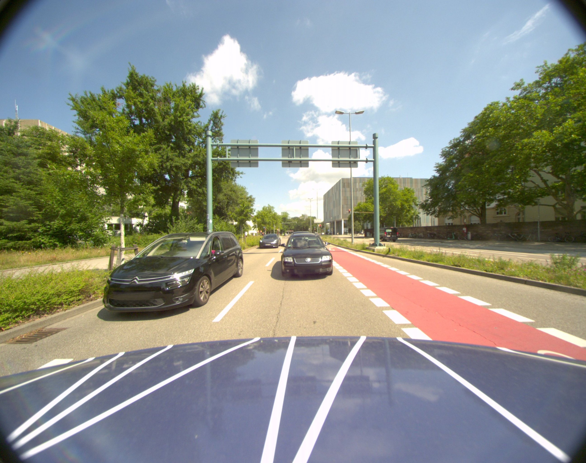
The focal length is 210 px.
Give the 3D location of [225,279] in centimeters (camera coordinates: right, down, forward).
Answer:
(-193, 128, 581)

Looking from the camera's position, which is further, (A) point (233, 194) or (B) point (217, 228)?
(A) point (233, 194)

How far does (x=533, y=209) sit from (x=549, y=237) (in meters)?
11.3

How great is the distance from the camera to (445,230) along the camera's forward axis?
33446mm

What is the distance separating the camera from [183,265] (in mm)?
4410

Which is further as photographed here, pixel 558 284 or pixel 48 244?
pixel 48 244

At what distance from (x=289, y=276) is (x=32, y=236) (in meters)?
16.1

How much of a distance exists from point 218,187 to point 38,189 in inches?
648

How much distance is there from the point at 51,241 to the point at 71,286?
12153mm

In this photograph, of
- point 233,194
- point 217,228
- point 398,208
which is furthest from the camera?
point 398,208

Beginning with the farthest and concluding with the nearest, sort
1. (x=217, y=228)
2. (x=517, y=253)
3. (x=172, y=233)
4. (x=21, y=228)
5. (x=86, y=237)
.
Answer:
(x=217, y=228) → (x=172, y=233) → (x=517, y=253) → (x=86, y=237) → (x=21, y=228)

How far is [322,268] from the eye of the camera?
6467 mm

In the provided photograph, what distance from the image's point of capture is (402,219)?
5442 cm

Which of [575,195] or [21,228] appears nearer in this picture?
[21,228]

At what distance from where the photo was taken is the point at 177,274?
4040 millimetres

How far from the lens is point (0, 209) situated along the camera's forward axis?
11185 millimetres

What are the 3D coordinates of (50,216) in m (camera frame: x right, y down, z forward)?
(-14.49, -1.06, 12.25)

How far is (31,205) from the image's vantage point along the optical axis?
38.7 feet

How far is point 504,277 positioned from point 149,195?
36.6 ft

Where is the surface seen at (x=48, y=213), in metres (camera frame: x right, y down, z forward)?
(-14.81, -1.19, 12.41)

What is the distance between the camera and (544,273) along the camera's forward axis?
5.83 meters

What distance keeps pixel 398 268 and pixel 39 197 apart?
69.7 feet

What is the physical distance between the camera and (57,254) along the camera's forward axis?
10.9 meters
